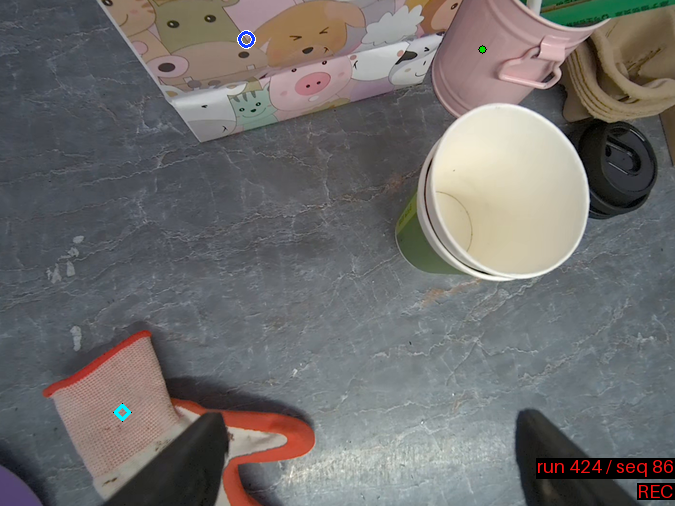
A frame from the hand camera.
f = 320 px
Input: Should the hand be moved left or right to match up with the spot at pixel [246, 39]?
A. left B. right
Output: A. left
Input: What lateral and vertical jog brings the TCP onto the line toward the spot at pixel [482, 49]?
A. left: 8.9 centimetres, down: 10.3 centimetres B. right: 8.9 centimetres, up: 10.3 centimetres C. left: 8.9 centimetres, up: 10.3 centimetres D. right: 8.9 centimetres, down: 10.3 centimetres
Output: B. right: 8.9 centimetres, up: 10.3 centimetres
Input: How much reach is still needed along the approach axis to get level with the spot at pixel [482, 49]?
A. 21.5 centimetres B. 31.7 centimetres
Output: A. 21.5 centimetres
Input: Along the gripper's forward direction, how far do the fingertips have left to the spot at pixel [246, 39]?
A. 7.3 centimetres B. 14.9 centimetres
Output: B. 14.9 centimetres
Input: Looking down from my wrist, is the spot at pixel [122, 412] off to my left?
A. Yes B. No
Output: A. Yes
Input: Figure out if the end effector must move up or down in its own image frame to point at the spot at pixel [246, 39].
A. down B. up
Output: B. up
